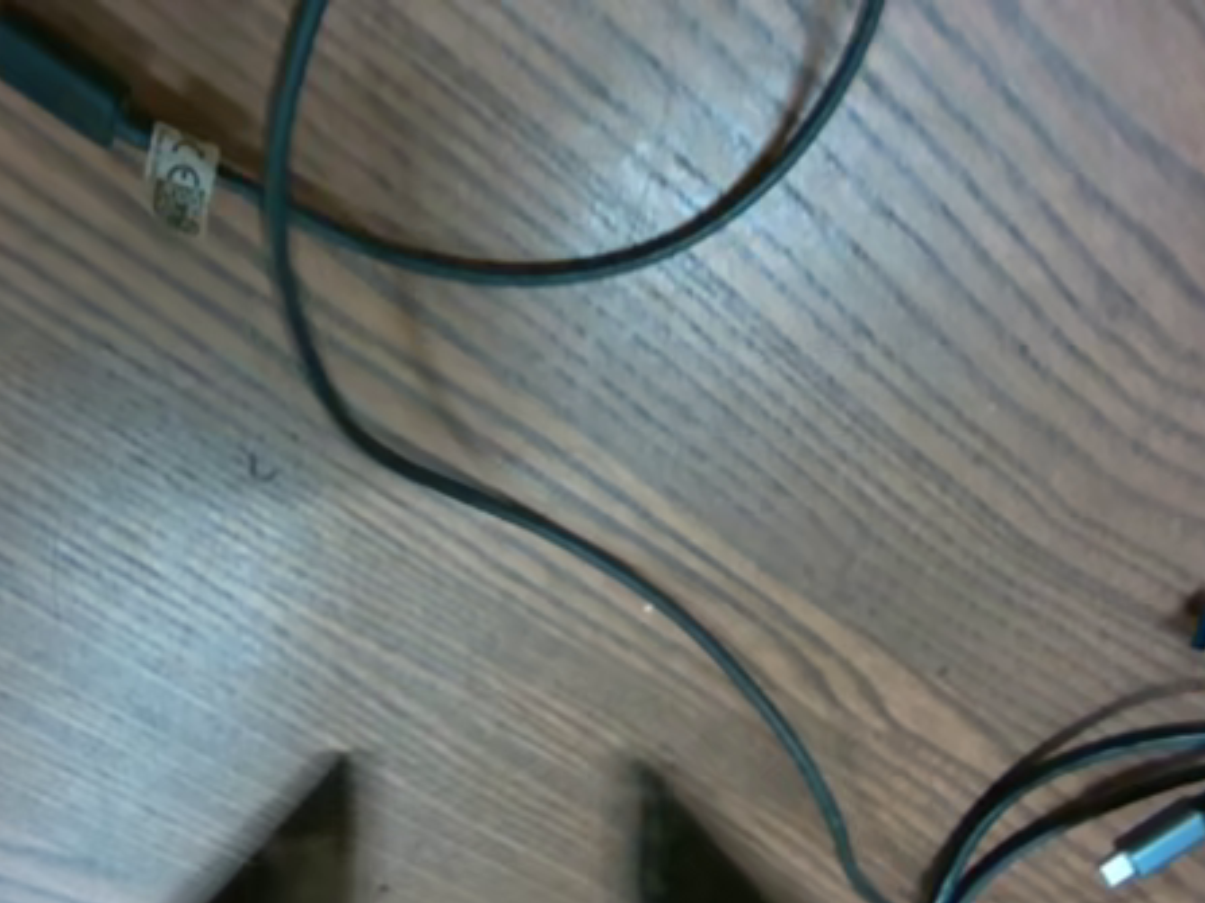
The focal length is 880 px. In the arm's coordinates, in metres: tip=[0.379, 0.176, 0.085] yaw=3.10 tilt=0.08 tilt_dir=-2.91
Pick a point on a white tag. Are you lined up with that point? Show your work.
White tag: at (181, 171)
Where the gripper would land: (464, 463)
Error right in the image ≈ -0.048 m
Error up in the image ≈ 0.057 m
Image right, in the arm's axes = (cos(yaw), sin(yaw)) = (cos(3.10), sin(3.10)) = (-0.999, 0.042)
Image up, in the arm's axes = (-sin(yaw), cos(yaw)) = (-0.042, -0.999)
Move = error right * image right + error up * image up = -0.048 * (-0.999, 0.042) + 0.057 * (-0.042, -0.999) = (0.046, -0.059) m
New position = tip + move = (0.379, 0.176) + (0.046, -0.059) = (0.425, 0.117) m
Length of the move = sqrt(0.046^2 + (-0.059)^2) = 0.075 m
Lined up (within 0.02 m)? 0.075 >= 0.02, so no
